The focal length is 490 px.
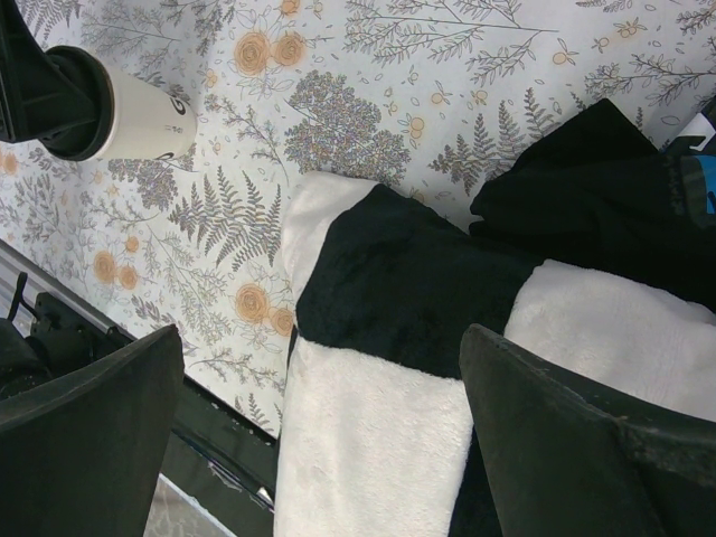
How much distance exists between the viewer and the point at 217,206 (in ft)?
1.582

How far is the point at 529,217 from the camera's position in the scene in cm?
30.1

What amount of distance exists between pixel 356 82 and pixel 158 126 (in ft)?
0.606

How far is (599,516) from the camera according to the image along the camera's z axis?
0.076 m

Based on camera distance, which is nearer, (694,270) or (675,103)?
(694,270)

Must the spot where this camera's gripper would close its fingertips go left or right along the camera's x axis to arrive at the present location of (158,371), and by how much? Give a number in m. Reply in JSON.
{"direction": "left", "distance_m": 0.040}

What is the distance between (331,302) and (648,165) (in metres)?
0.202

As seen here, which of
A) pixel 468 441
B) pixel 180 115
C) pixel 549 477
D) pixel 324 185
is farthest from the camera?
pixel 180 115

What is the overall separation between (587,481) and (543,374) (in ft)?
0.084

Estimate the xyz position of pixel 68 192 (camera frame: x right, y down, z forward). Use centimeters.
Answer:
(-35.8, -9.4, 57.2)

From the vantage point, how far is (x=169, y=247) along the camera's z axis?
51.3cm

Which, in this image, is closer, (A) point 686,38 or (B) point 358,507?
(B) point 358,507

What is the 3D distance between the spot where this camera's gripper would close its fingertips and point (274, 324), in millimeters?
328

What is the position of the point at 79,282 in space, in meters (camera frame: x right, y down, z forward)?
(-0.347, 0.017, 0.578)

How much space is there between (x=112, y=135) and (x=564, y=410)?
404 millimetres

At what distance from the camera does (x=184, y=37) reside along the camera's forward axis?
18.92 inches

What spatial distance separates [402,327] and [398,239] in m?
0.071

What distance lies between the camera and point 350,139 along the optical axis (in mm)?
419

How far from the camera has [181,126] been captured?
18.19 inches

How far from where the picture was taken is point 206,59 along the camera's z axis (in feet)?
1.549

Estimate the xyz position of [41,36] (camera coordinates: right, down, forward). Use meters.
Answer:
(-0.389, -0.286, 0.566)

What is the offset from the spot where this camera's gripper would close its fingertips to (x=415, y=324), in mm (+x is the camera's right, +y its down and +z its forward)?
(43, 11, 121)

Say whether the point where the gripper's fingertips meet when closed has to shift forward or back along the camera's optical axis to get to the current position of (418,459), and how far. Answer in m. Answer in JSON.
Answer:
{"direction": "forward", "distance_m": 0.098}

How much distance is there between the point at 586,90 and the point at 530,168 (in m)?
0.070

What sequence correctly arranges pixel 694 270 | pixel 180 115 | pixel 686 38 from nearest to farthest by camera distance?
pixel 694 270 < pixel 686 38 < pixel 180 115

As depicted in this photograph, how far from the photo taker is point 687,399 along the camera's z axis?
0.674 feet
